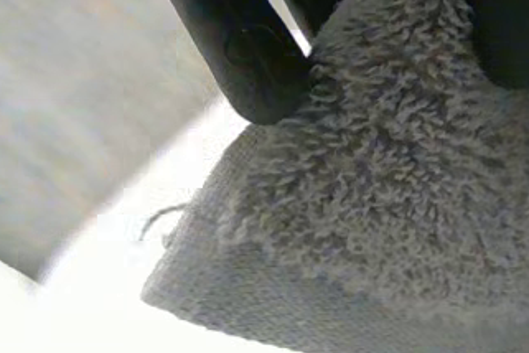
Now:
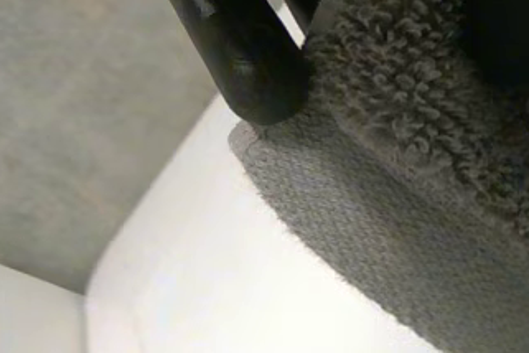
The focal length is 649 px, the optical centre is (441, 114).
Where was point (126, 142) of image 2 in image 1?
[111, 143]
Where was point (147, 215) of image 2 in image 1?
[117, 216]
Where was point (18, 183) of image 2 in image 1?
[1, 164]
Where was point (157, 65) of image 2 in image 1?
[156, 75]
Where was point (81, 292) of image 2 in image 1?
[33, 278]
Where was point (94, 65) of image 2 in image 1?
[97, 65]
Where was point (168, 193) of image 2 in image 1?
[142, 199]
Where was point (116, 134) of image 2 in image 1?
[103, 133]
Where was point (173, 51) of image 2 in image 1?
[174, 66]
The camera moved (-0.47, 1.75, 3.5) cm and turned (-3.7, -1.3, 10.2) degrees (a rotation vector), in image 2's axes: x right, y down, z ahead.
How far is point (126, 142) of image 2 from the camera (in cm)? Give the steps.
In image 1: (111, 143)
Lens distortion: small
Corrected for the turn = (111, 143) rotated by (3.7, 1.3, -10.2) degrees = (137, 157)
Shift in y = 157 - 142 = 15 px
Pixels from centre = 157 - 114 = 43 px
Depth = (focal length * move down - pixels from centre * move ahead) / shift = (649 * 1.75 - 43 * 3.5) / 15 = (1135.75 - 150.5) / 15 = 985.25 / 15 = 65.7 cm
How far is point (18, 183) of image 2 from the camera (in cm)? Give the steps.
In image 1: (1, 164)
Lens distortion: too large to triangulate
Depth ~ 61.0 cm
